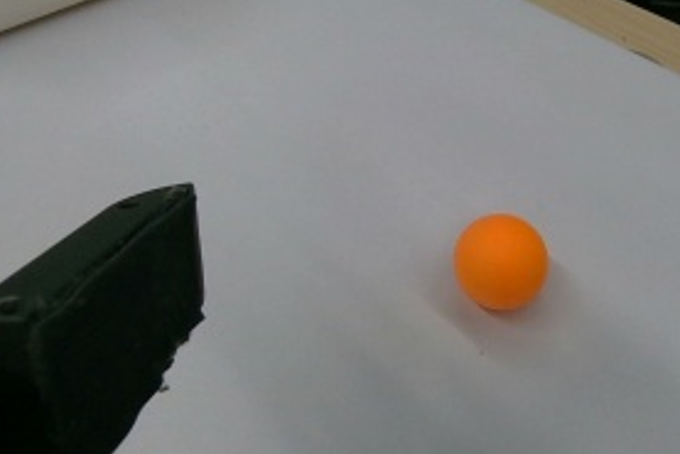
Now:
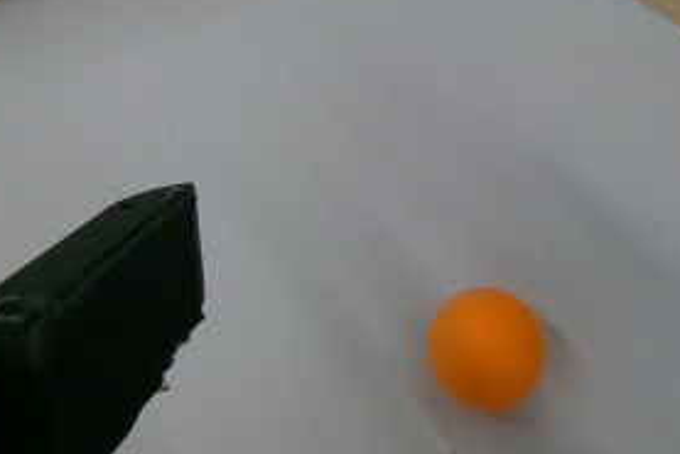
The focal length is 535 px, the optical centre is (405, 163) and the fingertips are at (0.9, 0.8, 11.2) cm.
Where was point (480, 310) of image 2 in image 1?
[498, 227]
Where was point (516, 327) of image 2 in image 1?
[526, 241]
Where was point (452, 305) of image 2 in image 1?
[473, 227]
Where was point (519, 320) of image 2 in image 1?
[528, 236]
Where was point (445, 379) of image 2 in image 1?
[469, 283]
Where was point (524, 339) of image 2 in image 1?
[532, 250]
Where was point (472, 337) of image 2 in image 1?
[492, 247]
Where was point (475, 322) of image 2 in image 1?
[494, 236]
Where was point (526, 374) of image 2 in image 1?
[535, 277]
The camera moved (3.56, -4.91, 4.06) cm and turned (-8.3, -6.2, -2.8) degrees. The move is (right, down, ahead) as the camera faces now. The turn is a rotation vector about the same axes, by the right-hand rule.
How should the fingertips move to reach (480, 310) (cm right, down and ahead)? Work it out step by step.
In image 1: (498, 227)
Lens distortion: small
Corrected for the turn = (498, 227) rotated by (8.3, 6.2, 2.8) degrees = (557, 156)
Parallax in y = 156 − 310 = -154 px
Pixels from centre = 156 − 163 = -7 px
Depth = (focal length × move down − pixels from centre × move ahead) ÷ parallax = (535 × (-4.91) − (-7) × 4.06) ÷ (-154) = (-2626.85 − (-28.42)) ÷ (-154) = -2598.43 ÷ (-154) = 16.9 cm
Right of the camera = (x − centre x) × depth ÷ focal length = (480 − 405) × 16.9 ÷ 535 = 2.4 cm
Down from the camera = (y − centre y) × depth ÷ focal length = (310 − 163) × 16.9 ÷ 535 = 4.6 cm
From the fingertips = (right, down, depth) − fingertips = (2.4, 4.6, 16.9) − (0.9, 0.8, 11.2) = (1.5, 3.8, 5.7) cm
Between the fingers? no
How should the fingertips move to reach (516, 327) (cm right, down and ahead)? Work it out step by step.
In image 1: (526, 241)
Lens distortion: small
Corrected for the turn = (526, 241) rotated by (8.3, 6.2, 2.8) degrees = (585, 171)
Parallax in y = 171 − 327 = -156 px
Pixels from centre = 171 − 163 = 8 px
Depth = (focal length × move down − pixels from centre × move ahead) ÷ parallax = (535 × (-4.91) − 8 × 4.06) ÷ (-156) = (-2626.85 − 32.48) ÷ (-156) = -2659.33 ÷ (-156) = 17.0 cm
Right of the camera = (x − centre x) × depth ÷ focal length = (516 − 405) × 17.0 ÷ 535 = 3.5 cm
Down from the camera = (y − centre y) × depth ÷ focal length = (327 − 163) × 17.0 ÷ 535 = 5.2 cm
From the fingertips = (right, down, depth) − fingertips = (3.5, 5.2, 17.0) − (0.9, 0.8, 11.2) = (2.6, 4.4, 5.8) cm
Between the fingers? no
